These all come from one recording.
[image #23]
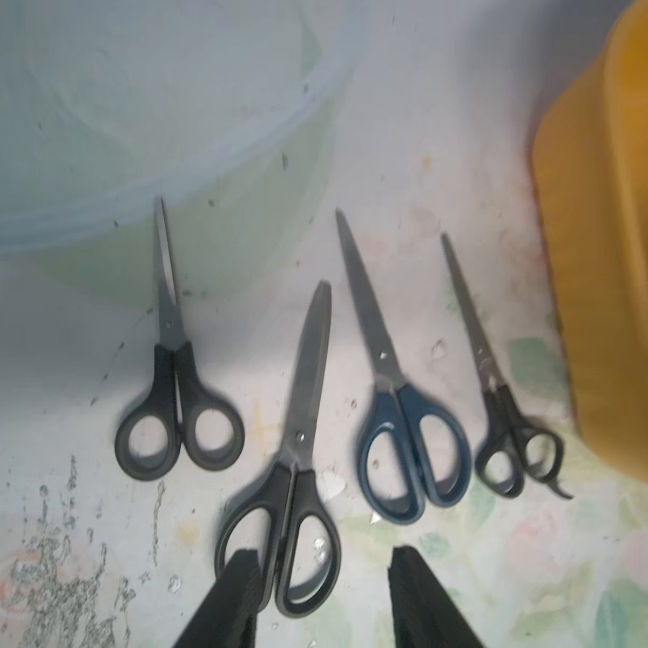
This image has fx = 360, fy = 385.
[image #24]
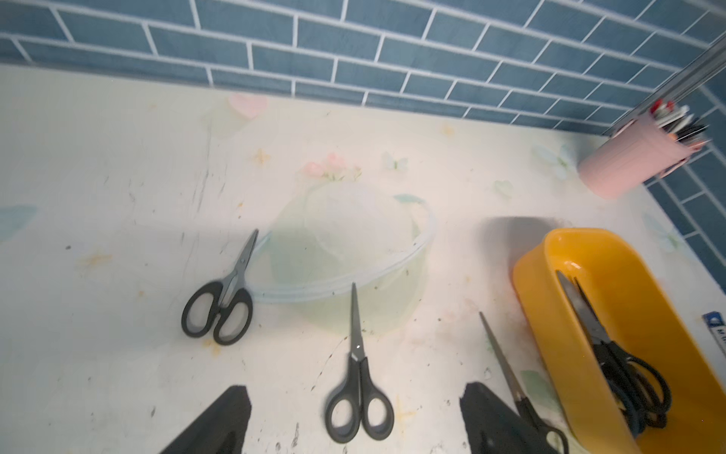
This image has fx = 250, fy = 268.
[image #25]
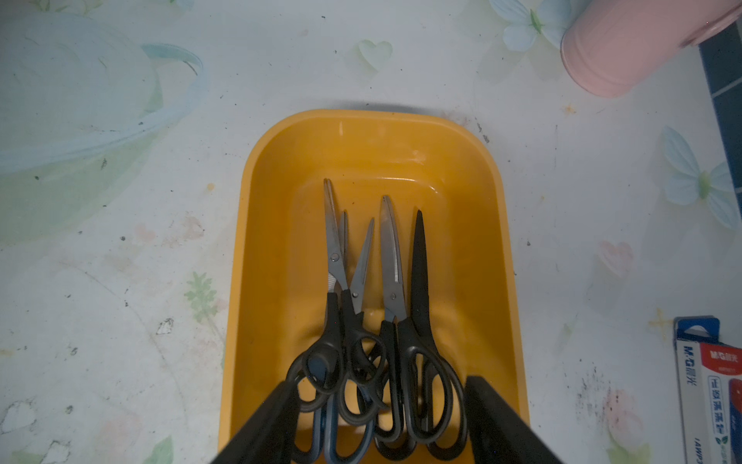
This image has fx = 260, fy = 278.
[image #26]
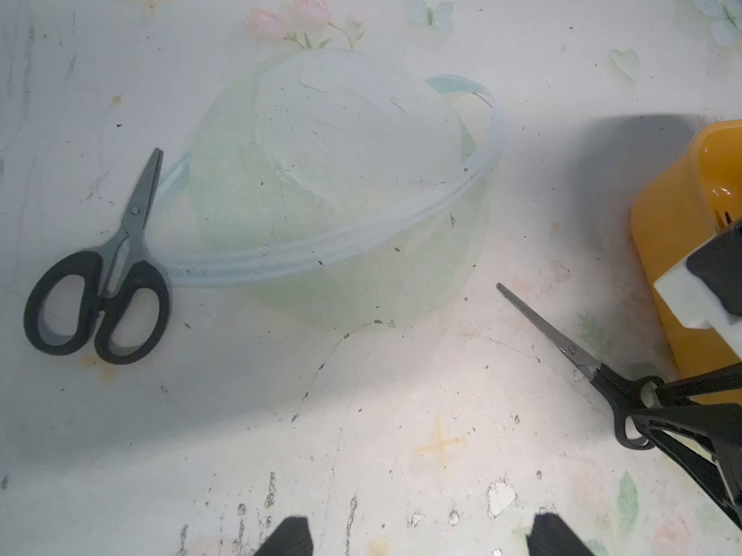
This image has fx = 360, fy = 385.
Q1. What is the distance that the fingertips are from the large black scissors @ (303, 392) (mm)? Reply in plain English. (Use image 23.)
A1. 113 mm, roughly.

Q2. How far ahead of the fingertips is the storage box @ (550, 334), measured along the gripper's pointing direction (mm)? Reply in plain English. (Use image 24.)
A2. It's 148 mm.

